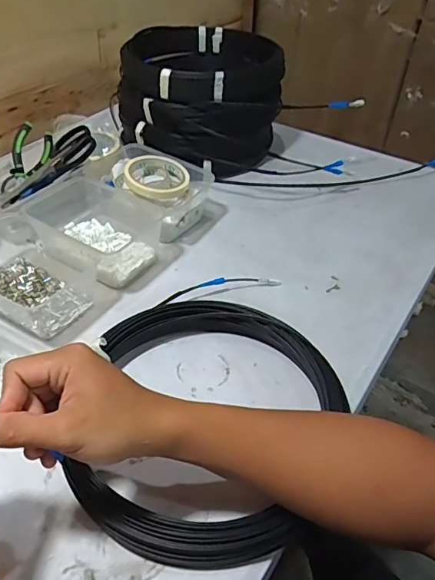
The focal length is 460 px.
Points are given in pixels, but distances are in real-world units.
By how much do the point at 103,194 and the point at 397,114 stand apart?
1045 mm

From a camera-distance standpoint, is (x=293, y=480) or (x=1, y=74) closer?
(x=293, y=480)

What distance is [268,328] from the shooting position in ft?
1.713

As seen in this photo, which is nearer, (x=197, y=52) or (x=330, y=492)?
(x=330, y=492)

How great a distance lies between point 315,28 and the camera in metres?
1.408

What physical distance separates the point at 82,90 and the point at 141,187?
58.4 centimetres

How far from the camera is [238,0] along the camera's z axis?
1.465m

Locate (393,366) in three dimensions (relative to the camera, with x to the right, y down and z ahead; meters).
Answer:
(0.539, 0.237, 1.398)

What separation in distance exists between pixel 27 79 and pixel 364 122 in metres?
1.002

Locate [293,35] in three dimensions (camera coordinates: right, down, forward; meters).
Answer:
(0.227, -0.757, 1.457)

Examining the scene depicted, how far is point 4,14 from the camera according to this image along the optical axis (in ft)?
2.978

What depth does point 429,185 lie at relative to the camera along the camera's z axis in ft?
2.678

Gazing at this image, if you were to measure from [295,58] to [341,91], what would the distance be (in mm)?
178

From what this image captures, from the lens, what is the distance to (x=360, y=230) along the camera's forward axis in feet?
2.362

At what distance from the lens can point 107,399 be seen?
0.315 m

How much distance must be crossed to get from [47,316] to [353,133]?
129.3 cm

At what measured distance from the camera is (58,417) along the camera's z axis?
29.9 cm

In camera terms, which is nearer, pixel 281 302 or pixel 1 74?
pixel 281 302

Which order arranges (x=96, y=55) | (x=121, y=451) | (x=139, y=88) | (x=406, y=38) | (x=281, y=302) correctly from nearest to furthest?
(x=121, y=451) < (x=281, y=302) < (x=139, y=88) < (x=96, y=55) < (x=406, y=38)

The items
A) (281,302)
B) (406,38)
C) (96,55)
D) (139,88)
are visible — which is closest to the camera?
(281,302)

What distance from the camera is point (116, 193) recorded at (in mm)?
705

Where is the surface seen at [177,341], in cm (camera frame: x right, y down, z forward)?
(-4.9, 6.3, 55.5)

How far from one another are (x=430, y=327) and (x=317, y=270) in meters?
1.054
